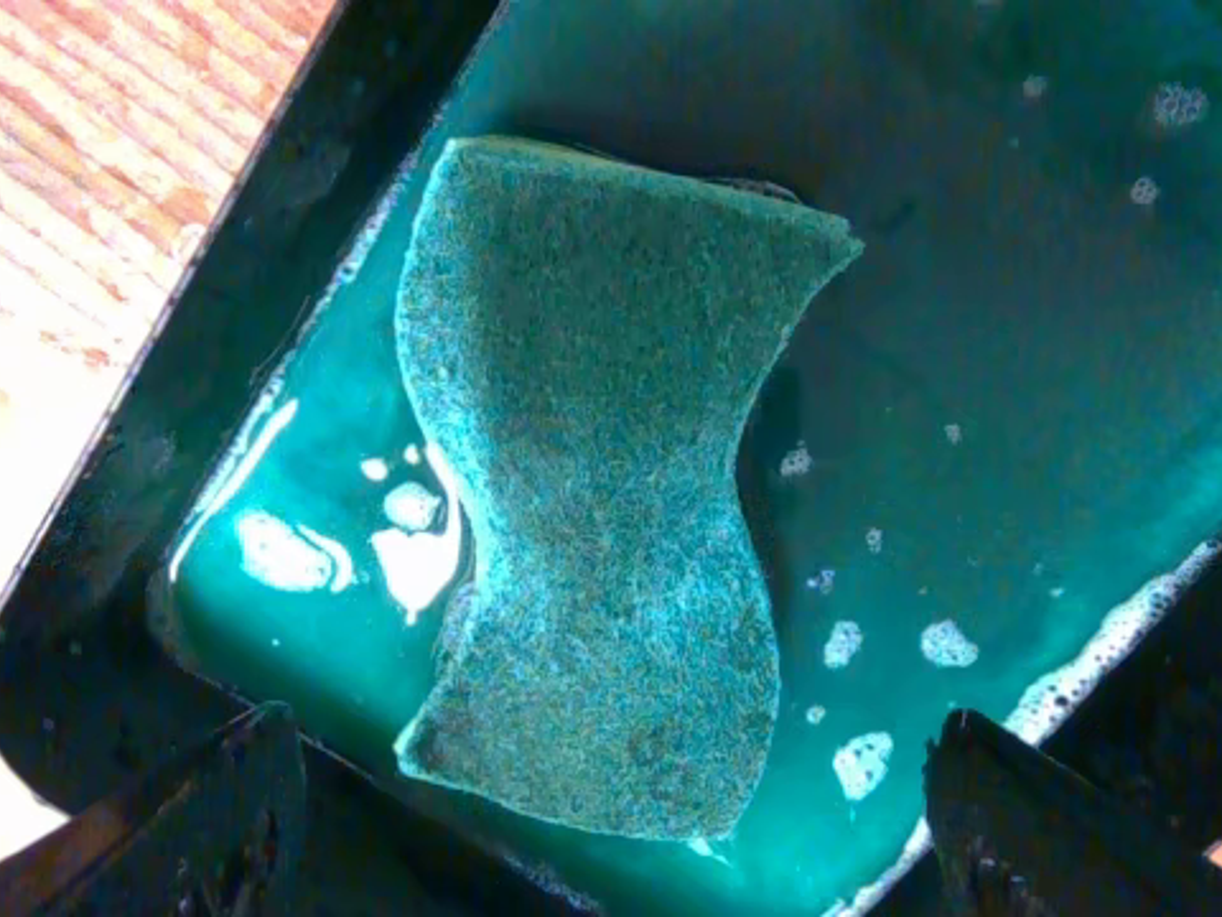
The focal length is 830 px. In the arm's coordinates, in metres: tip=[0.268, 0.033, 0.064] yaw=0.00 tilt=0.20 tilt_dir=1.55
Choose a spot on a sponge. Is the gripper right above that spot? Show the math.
Sponge: at (614, 281)
Where the gripper would land: (609, 569)
Error right in the image: about 0.001 m
Error up in the image: about 0.051 m
Image right, in the arm's axes = (cos(yaw), sin(yaw)) = (cos(0.00), sin(0.00)) = (1.000, 0.000)
Image up, in the arm's axes = (-sin(yaw), cos(yaw)) = (0.000, 1.000)
Move = error right * image right + error up * image up = 0.001 * (1.000, 0.000) + 0.051 * (0.000, 1.000) = (0.001, 0.051) m
Goal = tip + move = (0.268, 0.033) + (0.001, 0.051) = (0.269, 0.084) m
Length of the move = sqrt(0.001^2 + 0.051^2) = 0.051 m
Lined up (within 0.02 m)? 0.051 >= 0.02, so no
